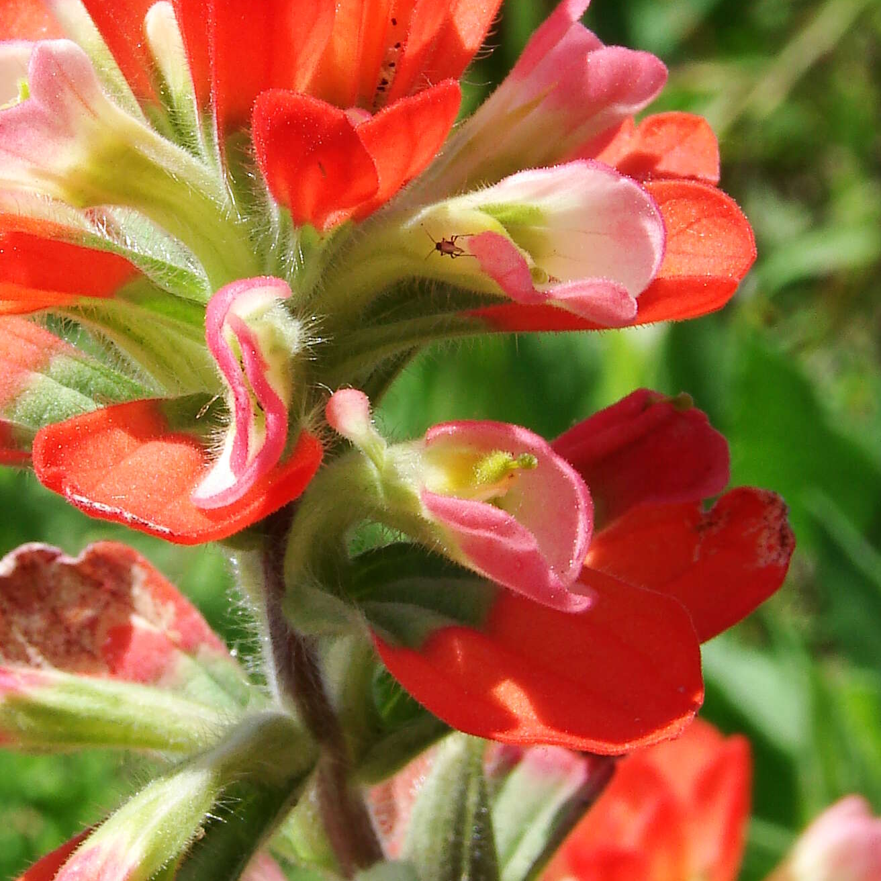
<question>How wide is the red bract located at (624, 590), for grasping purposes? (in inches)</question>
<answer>approx. 0.6 inches</answer>
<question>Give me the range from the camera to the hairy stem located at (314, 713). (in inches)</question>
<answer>approx. 6.3 inches</answer>
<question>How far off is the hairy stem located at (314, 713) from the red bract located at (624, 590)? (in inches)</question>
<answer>approx. 0.9 inches</answer>
